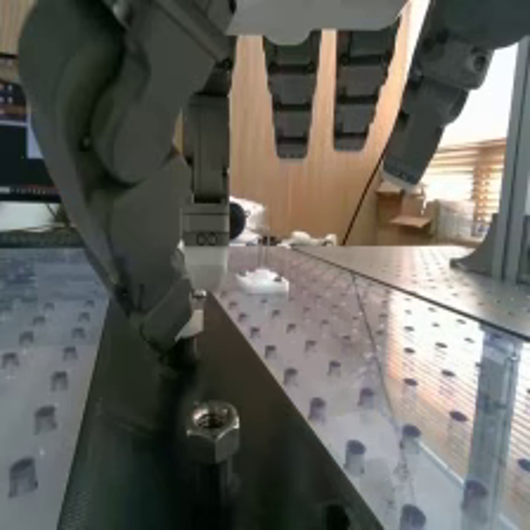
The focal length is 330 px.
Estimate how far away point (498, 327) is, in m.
0.23
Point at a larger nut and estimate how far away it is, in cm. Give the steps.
Position in the image: (211, 431)
Edge pixels: (188, 432), (237, 432)
Size in pixels = 237 - 188 = 49 px
Real size ~ 1.2 cm
Depth = focal length * real size / size in pixels = 330 * 1.2 / 49 = 8.1 cm
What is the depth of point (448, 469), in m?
0.10
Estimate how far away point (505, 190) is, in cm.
39.6
